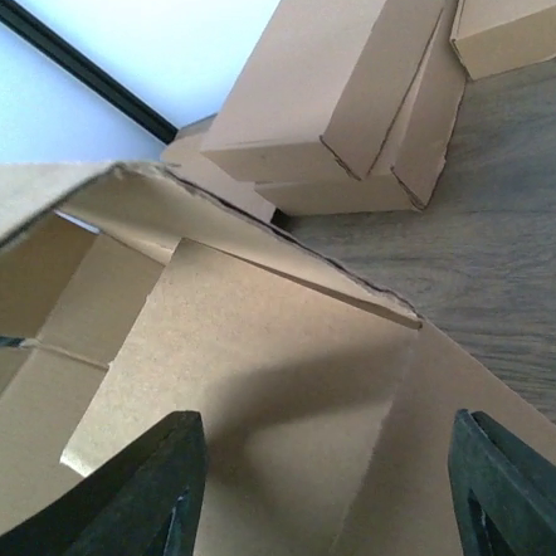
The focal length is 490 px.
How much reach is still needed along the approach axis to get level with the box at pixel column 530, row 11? About 399 millimeters
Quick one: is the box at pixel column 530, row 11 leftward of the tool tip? No
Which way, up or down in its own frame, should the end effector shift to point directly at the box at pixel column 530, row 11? Up
